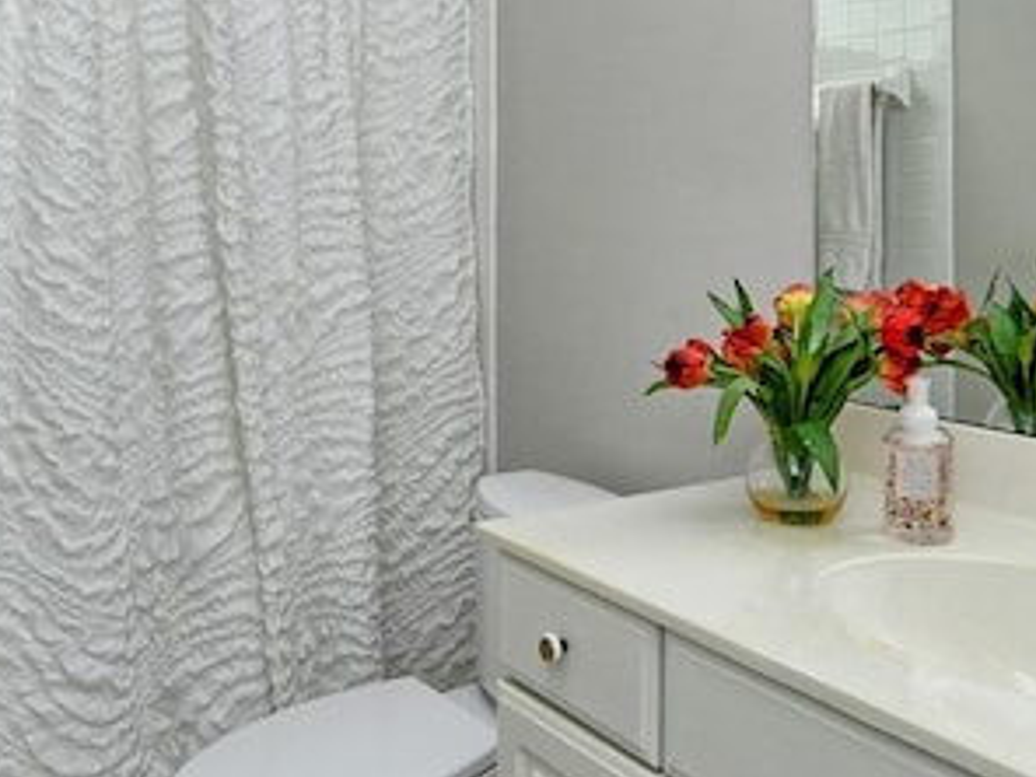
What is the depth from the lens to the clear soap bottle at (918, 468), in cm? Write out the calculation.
Edges: (919, 372), (918, 545)
Physical span parallel to the image plane ≈ 19.4 cm
Span in pixels = √((919 − 918)² + (545 − 372)²) = 173 px
Focal length ≈ 1140 px
Depth = focal length × physical span ÷ span in pixels = 1140 × 19.4 ÷ 173 = 127.8 cm
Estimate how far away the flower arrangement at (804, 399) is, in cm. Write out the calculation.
Edges: (942, 284), (768, 517)
Physical span parallel to the image plane ≈ 34.6 cm
Span in pixels = √((942 − 768)² + (517 − 284)²) = 291 px
Depth = focal length × physical span ÷ span in pixels = 1140 × 34.6 ÷ 291 = 135.5 cm
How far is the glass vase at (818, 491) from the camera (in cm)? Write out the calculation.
Edges: (747, 465), (836, 519)
Physical span parallel to the image plane ≈ 12.4 cm
Span in pixels = √((836 − 747)² + (519 − 465)²) = 104 px
Depth = focal length × physical span ÷ span in pixels = 1140 × 12.4 ÷ 104 = 135.9 cm
